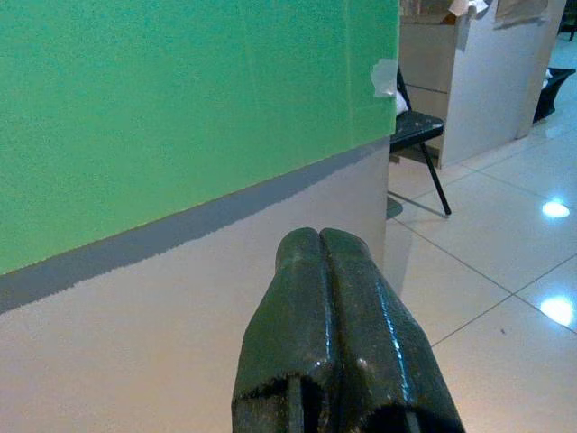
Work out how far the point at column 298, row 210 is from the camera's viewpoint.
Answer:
About 48.2 centimetres.
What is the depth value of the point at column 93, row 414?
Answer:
About 45.2 centimetres.
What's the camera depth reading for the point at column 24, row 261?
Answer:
About 31.9 centimetres.
